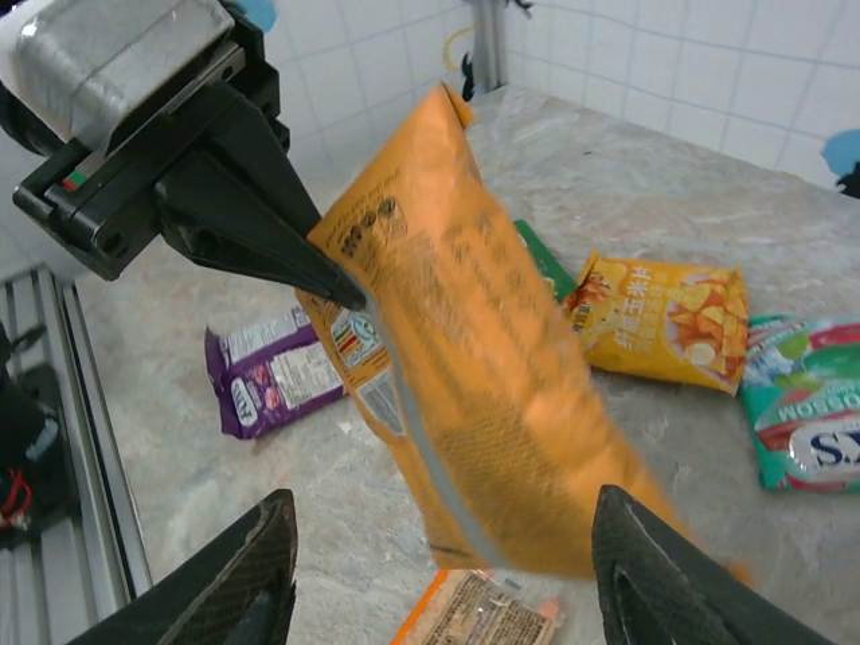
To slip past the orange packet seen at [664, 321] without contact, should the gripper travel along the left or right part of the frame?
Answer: left
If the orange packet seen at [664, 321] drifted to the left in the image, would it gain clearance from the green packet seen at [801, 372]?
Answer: yes
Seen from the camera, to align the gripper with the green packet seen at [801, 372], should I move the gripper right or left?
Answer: right
